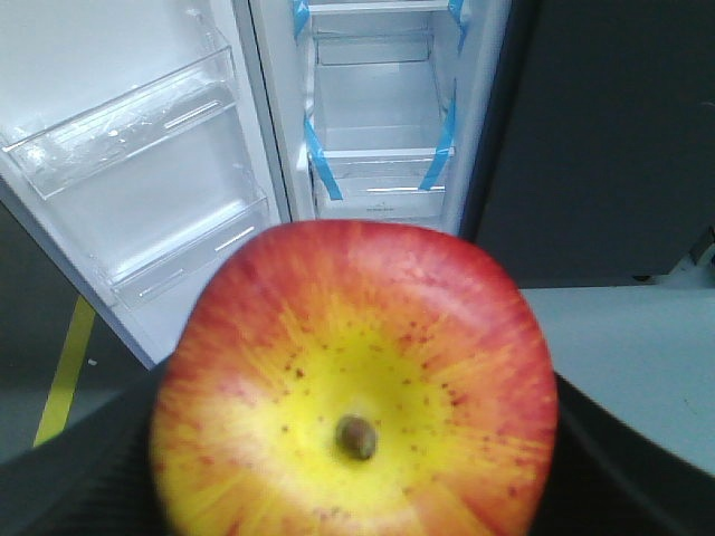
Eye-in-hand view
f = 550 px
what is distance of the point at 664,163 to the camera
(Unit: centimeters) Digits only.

97.1

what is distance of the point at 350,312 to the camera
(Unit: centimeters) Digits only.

8.8

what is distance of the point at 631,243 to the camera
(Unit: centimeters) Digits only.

117.9

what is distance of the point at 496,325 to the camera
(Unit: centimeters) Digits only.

8.9

